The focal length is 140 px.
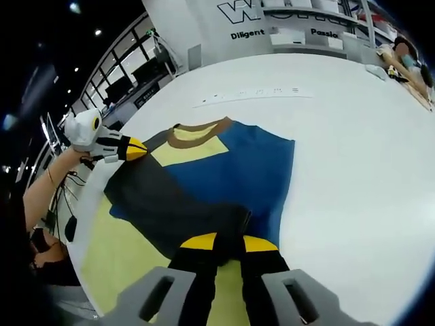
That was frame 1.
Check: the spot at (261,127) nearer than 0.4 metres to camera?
yes
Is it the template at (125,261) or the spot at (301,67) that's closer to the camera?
the template at (125,261)
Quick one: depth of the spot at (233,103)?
0.291 metres
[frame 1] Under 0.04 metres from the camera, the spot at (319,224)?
no
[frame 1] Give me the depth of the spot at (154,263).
0.129 metres
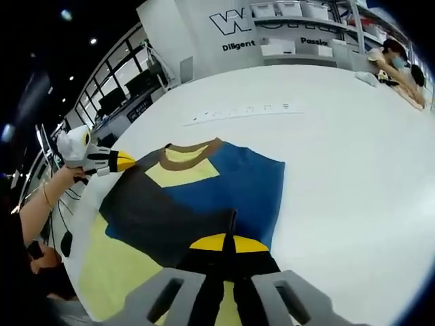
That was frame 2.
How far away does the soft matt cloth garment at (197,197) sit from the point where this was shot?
0.177 metres
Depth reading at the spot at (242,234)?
0.127 metres
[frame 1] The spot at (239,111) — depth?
0.261 metres
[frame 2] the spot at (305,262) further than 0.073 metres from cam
yes
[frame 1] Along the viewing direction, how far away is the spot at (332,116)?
0.186 metres
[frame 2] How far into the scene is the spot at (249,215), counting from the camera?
0.140 metres
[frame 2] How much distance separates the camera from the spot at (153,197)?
0.193 metres
